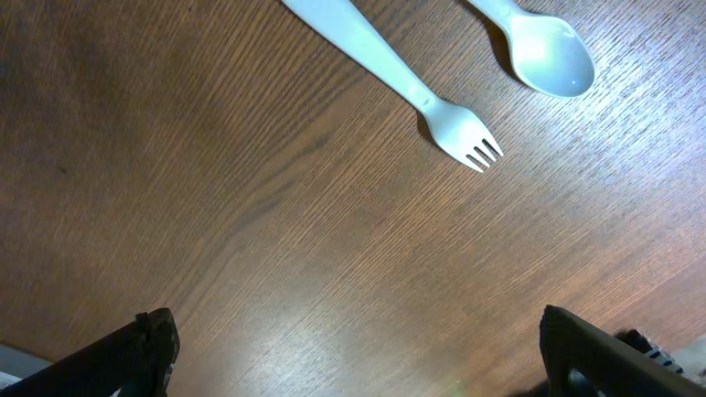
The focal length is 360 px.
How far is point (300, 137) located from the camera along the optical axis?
21.0cm

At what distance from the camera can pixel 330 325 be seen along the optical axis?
288mm

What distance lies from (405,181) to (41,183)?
8.82 inches

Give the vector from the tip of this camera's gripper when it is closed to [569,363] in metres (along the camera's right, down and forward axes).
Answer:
(0.048, 0.001, -0.018)

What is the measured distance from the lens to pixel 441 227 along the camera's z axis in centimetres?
24.7

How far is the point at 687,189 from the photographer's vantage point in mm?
242

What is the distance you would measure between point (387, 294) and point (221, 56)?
0.198 meters

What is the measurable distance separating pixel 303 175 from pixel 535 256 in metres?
0.181

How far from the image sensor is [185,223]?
0.771 feet

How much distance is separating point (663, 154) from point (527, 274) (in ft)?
0.384

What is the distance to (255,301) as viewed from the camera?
0.271 meters

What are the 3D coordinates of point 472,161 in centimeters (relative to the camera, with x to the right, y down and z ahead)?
(7.6, -2.2, 22.1)

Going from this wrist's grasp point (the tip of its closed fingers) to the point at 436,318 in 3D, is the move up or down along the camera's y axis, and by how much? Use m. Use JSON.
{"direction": "down", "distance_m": 0.063}

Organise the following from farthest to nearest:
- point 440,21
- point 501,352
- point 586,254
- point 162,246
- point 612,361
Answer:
point 501,352
point 586,254
point 162,246
point 440,21
point 612,361

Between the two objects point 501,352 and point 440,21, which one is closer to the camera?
point 440,21

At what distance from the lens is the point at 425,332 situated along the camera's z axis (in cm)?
29.8

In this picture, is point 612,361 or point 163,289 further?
point 163,289

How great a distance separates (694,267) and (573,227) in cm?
11.8

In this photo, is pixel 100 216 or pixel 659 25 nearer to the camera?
pixel 659 25

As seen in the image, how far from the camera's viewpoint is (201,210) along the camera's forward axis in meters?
0.231

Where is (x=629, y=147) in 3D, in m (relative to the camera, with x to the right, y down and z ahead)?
(0.177, -0.032, 0.225)

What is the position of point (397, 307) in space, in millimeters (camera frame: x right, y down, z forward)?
(38, 86, 282)

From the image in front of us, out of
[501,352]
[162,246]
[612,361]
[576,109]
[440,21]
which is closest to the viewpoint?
[612,361]

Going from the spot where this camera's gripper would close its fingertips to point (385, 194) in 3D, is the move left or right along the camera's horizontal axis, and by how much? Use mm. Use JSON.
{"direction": "right", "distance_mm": 23}

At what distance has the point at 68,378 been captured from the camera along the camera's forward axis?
0.064m

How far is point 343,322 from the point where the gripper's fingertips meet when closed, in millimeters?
203

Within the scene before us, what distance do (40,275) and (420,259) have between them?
0.270 meters
